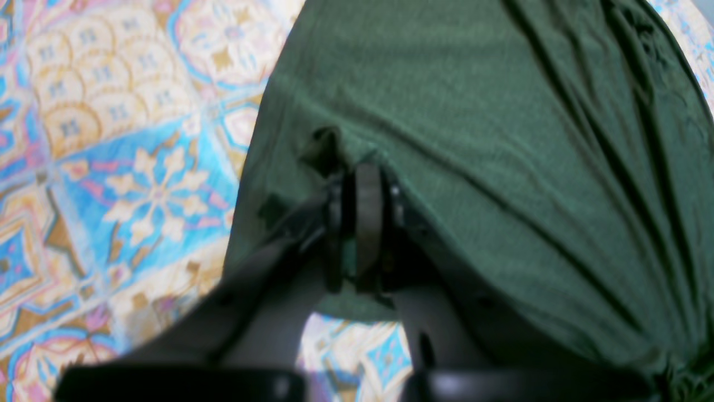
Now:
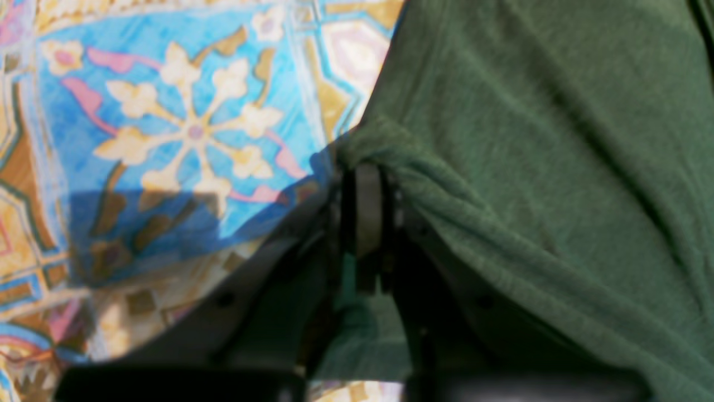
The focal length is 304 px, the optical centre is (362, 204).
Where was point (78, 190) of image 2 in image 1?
[96, 240]
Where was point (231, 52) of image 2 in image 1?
[173, 145]
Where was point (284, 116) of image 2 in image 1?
[210, 174]
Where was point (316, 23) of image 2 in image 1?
[220, 117]
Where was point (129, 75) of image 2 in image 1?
[117, 172]
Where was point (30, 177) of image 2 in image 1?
[67, 239]
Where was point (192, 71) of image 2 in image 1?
[151, 161]
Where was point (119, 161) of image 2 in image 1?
[117, 220]
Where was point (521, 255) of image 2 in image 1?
hidden
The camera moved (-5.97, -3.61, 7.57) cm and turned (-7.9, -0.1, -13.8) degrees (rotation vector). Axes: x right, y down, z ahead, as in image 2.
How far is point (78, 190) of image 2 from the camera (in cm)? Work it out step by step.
Match in image 1: (96, 240)
Lens distortion: small
Corrected for the turn = (96, 240) rotated by (7.9, 0.1, 13.8) degrees = (99, 134)
Parallax in y = 134 - 190 = -56 px
Pixels from centre = 134 - 204 = -70 px
Depth = (focal length · move down - pixels from centre · move ahead) / parallax = (304 · (-3.61) - (-70) · 7.57) / (-56) = (-1097.44 - (-529.9)) / (-56) = -567.54 / (-56) = 10.1 cm
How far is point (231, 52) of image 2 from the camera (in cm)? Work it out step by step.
Match in image 1: (173, 145)
Lens distortion: small
Corrected for the turn = (173, 145) rotated by (7.9, 0.1, 13.8) degrees = (190, 54)
Parallax in x = 190 - 231 = -41 px
Pixels from centre = 190 - 362 = -172 px
Depth = (focal length · move right - pixels from centre · move ahead) / parallax = (304 · (-5.97) - (-172) · 7.57) / (-41) = (-1814.88 - (-1302.04)) / (-41) = -512.84 / (-41) = 12.5 cm
